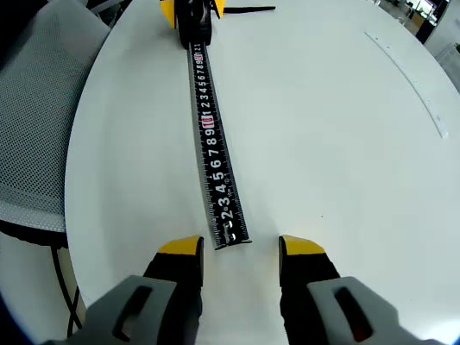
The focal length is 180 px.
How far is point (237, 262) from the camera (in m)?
0.12
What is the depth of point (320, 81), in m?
0.20
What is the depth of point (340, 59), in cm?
22.3
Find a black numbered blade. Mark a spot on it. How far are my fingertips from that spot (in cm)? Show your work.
Where the fingertips would meet: pixel (248, 235), depth ~ 12.5 cm
Black numbered blade: pixel (227, 223), depth ~ 11.9 cm
Forward = object depth - fingertip depth = 11.9 - 12.5 = -0.6 cm
Right of the fingertips ~ -1.5 cm
Down from the fingertips ~ -1.2 cm
Total distance = sqrt(forward**2 + right**2 + down**2) = sqrt((-0.6)**2 + (-1.5)**2 + (-1.2)**2) = 2.0 cm
